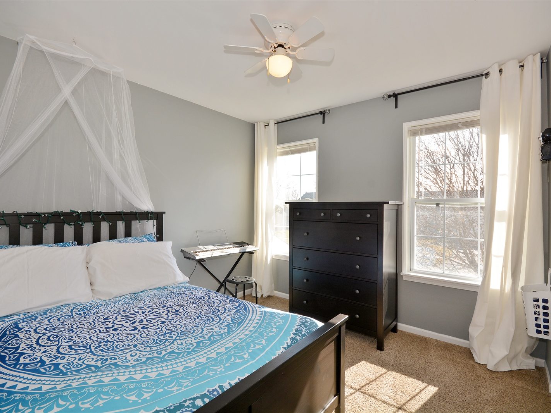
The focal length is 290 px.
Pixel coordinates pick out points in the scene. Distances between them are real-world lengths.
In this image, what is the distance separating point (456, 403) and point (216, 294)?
1777mm

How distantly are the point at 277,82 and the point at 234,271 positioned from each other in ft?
8.32

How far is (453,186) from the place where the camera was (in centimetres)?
289

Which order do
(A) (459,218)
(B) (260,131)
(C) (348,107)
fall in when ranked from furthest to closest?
(B) (260,131) → (C) (348,107) → (A) (459,218)

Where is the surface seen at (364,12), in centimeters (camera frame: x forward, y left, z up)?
(189, -58, 126)

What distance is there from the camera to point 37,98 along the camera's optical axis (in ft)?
6.74

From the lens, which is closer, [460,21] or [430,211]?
[460,21]

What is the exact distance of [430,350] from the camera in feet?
8.78

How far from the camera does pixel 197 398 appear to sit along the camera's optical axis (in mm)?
969

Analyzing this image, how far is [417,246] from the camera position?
3092 millimetres

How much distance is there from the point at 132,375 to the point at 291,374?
61cm

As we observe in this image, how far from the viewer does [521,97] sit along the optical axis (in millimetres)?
2400

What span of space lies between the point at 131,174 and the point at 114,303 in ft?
3.86

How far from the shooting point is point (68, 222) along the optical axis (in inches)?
93.2

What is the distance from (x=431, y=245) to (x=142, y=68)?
3275mm

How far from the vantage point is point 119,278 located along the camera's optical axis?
2.09 m

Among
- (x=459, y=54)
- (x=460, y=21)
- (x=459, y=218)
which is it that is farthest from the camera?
(x=459, y=218)

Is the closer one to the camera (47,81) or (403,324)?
(47,81)

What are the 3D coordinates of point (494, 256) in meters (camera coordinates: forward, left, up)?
(2.47, -1.84, -0.42)

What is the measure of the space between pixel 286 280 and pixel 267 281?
270mm

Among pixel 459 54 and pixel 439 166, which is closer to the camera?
pixel 459 54

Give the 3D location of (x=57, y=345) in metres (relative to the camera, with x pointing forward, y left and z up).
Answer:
(1.29, 0.98, -0.62)

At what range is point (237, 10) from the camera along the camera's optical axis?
1.88 metres
